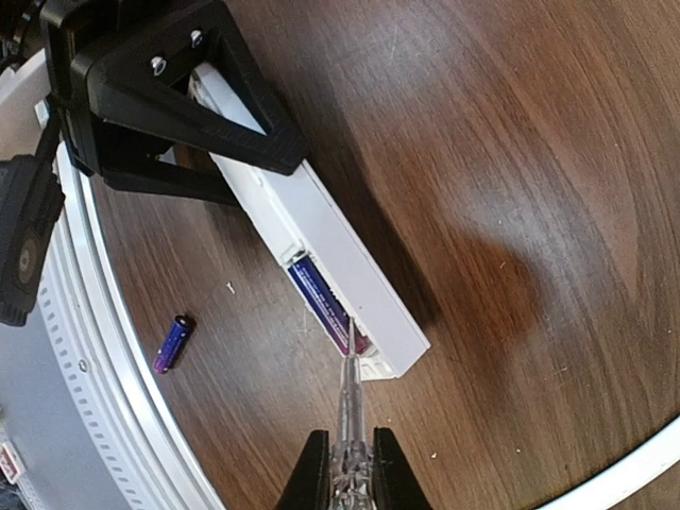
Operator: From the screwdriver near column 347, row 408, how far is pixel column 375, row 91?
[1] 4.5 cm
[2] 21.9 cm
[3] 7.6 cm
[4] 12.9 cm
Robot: [4]
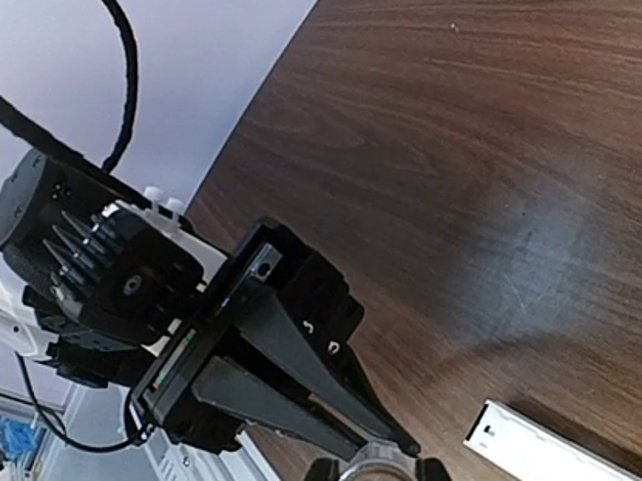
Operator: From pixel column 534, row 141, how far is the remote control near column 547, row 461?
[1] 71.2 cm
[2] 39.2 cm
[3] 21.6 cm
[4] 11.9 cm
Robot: [3]
